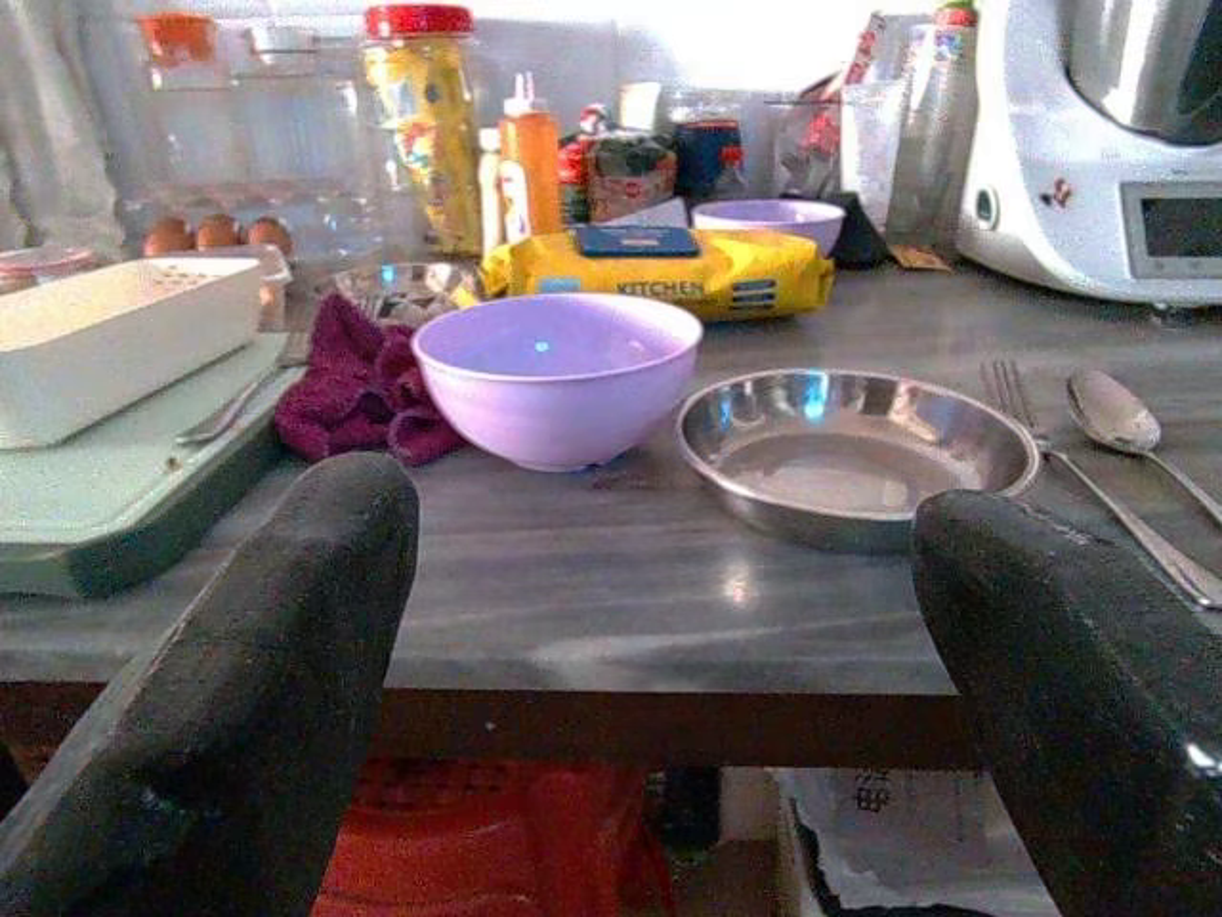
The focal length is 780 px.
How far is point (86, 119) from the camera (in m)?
0.81
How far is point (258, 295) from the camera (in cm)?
50.6
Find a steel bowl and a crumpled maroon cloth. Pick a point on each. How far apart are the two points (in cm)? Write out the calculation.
Steel bowl: at (848, 449), depth ≈ 37.2 cm
Crumpled maroon cloth: at (354, 371), depth ≈ 42.2 cm
Difference across the image ≈ 25.8 cm
Depth difference = 42.2 - 37.2 = 5.0 cm
Total distance = √(difference across the image² + depth difference²) = √(25.8² + 5.0²) = 26.3 cm
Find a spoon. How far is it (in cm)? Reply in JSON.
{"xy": [1127, 411], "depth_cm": 39.3}
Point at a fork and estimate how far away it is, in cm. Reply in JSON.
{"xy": [1159, 551], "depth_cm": 30.1}
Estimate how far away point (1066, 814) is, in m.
0.07
